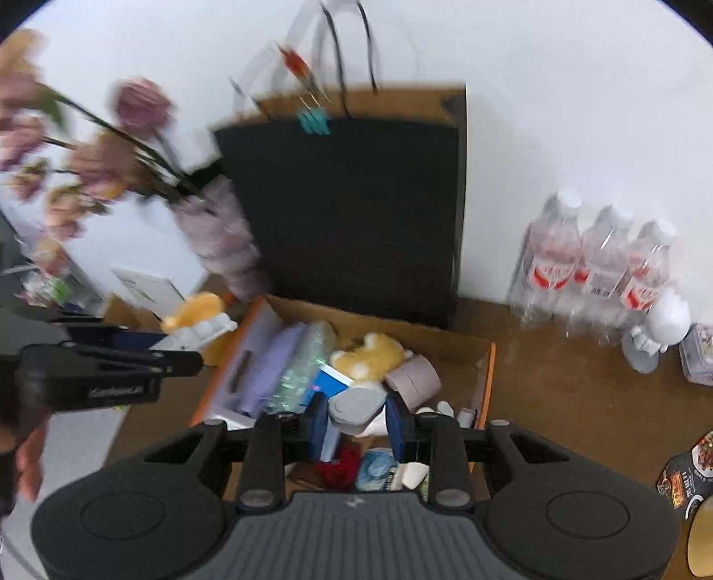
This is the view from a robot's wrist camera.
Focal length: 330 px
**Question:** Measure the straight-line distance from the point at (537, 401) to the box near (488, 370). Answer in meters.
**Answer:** 0.097 m

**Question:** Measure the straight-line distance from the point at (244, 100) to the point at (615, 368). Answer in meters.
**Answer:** 0.664 m

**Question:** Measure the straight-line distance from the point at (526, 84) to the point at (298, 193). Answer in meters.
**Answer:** 0.295 m

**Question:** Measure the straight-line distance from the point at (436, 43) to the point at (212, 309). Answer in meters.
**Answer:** 0.467 m

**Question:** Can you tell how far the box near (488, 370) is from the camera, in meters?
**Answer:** 0.359 m

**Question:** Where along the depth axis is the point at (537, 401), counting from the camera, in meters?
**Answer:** 0.376 m

